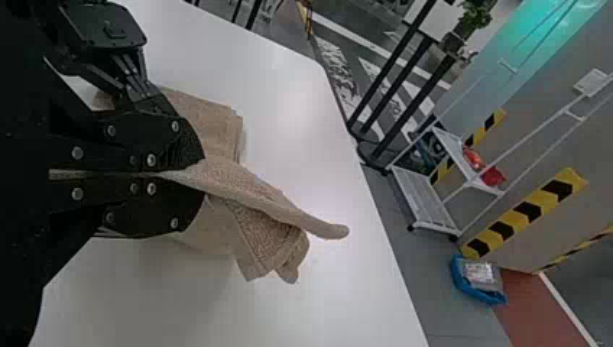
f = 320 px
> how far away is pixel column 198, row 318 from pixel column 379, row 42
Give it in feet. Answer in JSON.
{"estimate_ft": 20.5}
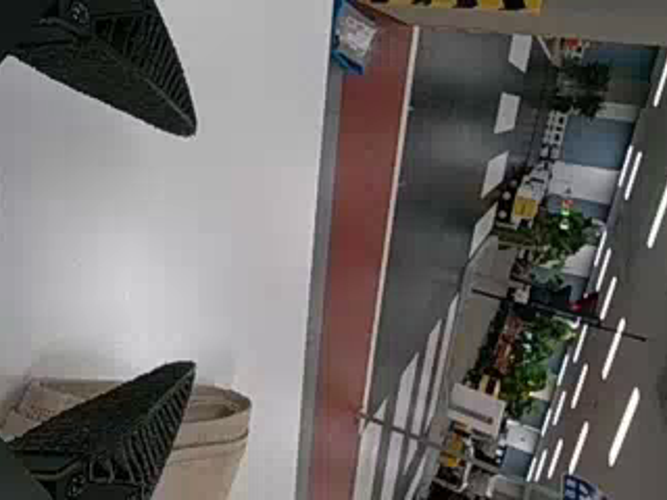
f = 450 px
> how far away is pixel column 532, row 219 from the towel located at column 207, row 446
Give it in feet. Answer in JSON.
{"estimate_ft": 30.2}
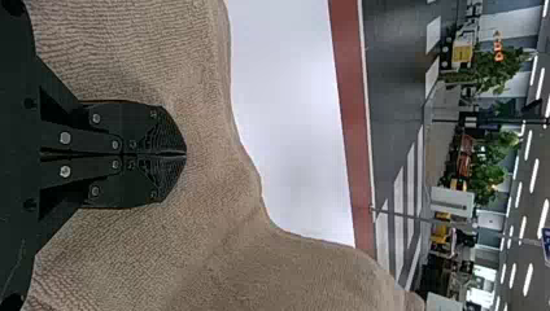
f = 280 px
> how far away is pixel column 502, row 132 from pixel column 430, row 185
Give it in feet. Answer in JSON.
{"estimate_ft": 19.0}
